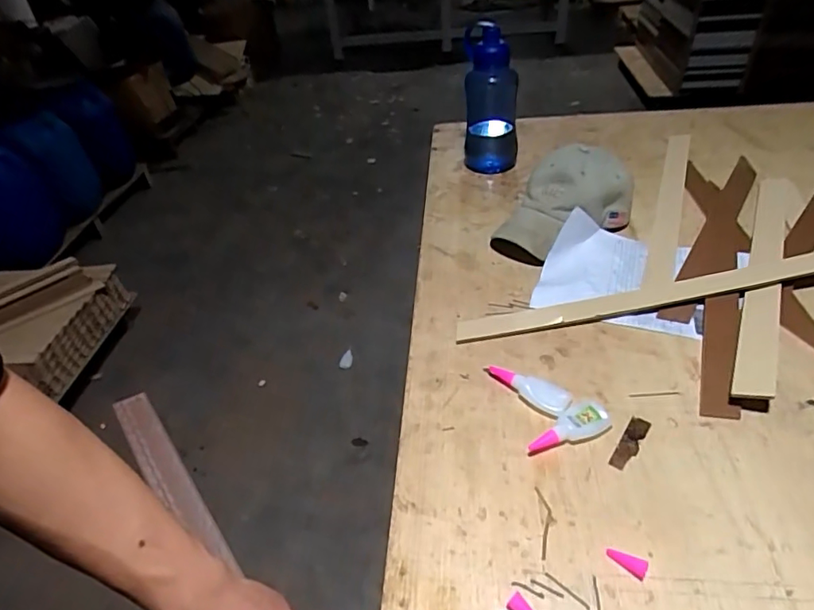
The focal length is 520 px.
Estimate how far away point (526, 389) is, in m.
0.621
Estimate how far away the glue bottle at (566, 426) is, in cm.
57.8
